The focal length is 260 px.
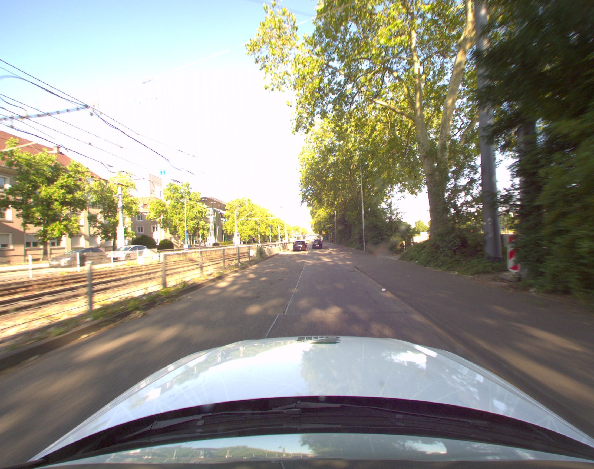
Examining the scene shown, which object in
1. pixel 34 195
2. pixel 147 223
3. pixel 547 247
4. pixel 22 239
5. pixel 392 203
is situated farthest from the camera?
pixel 147 223

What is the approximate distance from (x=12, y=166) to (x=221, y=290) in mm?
38810

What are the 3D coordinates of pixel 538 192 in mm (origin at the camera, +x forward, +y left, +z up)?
(4820, -4758, 806)

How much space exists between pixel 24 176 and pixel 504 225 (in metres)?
47.1

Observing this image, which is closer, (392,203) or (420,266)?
(420,266)

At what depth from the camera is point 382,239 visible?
2020 cm

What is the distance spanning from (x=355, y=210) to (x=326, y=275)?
21187mm

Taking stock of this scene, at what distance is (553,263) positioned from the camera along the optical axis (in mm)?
4921

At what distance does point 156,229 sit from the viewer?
7344 cm

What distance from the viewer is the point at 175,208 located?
63.1 metres

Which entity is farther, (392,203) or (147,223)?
(147,223)

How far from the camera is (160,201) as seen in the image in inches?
2480

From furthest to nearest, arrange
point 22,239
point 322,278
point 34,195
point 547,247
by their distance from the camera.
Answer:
1. point 22,239
2. point 34,195
3. point 322,278
4. point 547,247

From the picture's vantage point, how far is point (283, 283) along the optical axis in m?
9.22

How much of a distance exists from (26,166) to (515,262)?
4533 cm

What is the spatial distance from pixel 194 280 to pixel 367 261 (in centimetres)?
1101

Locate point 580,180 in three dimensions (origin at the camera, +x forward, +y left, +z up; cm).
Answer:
(365, -426, 80)

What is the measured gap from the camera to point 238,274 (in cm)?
1226

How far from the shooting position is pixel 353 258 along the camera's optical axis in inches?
774

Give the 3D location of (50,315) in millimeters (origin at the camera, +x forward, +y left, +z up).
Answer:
(5888, 5144, -1688)

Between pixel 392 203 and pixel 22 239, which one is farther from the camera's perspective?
pixel 22 239

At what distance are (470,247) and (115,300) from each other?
11178 millimetres

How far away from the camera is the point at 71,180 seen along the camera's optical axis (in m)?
35.6
